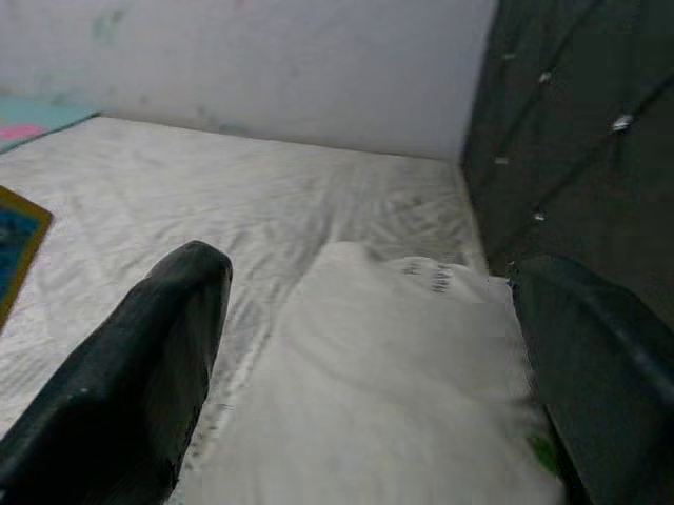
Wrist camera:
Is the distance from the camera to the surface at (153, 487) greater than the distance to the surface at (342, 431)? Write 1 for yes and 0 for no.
0
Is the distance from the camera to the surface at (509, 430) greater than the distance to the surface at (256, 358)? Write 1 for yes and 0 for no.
0
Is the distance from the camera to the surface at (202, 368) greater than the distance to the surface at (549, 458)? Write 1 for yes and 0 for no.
0
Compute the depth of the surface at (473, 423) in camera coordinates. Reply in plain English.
Somewhere near 0.350m.
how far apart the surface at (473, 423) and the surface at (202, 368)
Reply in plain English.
Estimated: 0.323m.
